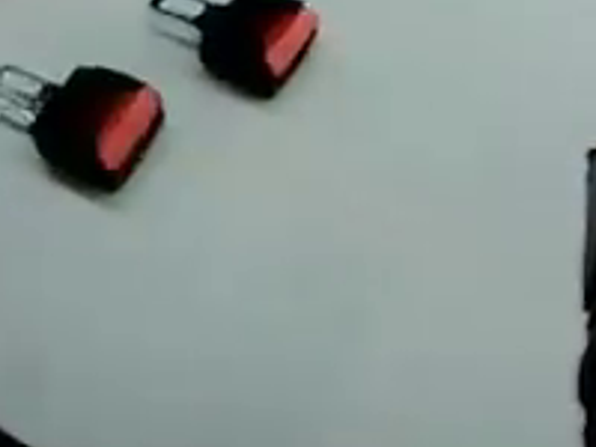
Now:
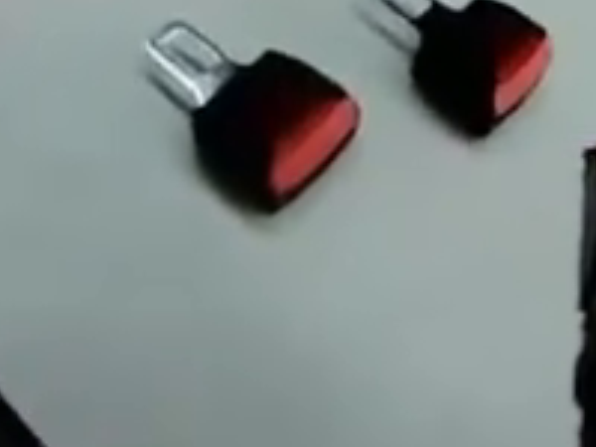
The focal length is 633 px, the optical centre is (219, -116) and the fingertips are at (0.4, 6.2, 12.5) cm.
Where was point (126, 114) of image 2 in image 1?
out of view
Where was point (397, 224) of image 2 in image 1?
[216, 180]
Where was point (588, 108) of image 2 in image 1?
[365, 60]
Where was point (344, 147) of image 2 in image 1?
[156, 128]
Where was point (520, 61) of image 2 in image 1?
[282, 29]
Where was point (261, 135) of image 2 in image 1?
[88, 133]
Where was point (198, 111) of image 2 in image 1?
[32, 127]
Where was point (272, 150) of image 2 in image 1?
[99, 142]
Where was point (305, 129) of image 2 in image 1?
[121, 120]
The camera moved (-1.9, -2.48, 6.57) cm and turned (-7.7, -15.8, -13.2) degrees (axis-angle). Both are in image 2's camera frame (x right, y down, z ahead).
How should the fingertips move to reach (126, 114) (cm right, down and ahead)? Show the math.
Same point in image 1: out of view, so can't triangulate
Depth by eye ≈ 24.0 cm
Right of the camera ≈ -3.7 cm
Down from the camera ≈ 9.2 cm
Offset = (right, down, depth) - fingertips = (-3.7, 9.2, 24.0) - (0.4, 6.2, 12.5) = (-4.1, 3.0, 11.5) cm
Between the fingers? no
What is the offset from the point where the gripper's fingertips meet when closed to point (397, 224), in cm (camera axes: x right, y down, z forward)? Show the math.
Same point in image 1: (216, 180)
Lens distortion: too large to triangulate
Depth by eye ≈ 20.2 cm
Right of the camera ≈ 6.5 cm
Down from the camera ≈ 12.5 cm
Offset = (right, down, depth) - fingertips = (6.5, 12.5, 20.2) - (0.4, 6.2, 12.5) = (6.1, 6.3, 7.7) cm
Between the fingers? no
